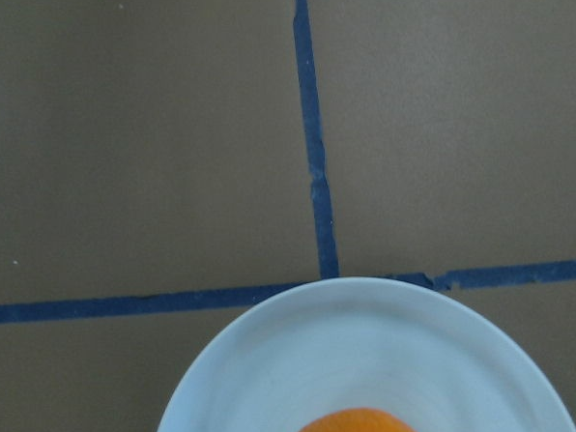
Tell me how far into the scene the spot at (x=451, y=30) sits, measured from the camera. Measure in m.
roughly 0.257 meters
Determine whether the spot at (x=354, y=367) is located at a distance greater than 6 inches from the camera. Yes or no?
yes
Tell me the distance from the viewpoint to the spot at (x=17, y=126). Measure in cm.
roughly 26.2 centimeters
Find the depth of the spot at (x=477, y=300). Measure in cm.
roughly 22.0 centimeters
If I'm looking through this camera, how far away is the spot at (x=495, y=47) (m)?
roughly 0.253 meters
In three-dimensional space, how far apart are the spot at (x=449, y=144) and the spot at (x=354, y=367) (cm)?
roughly 12.7 centimeters
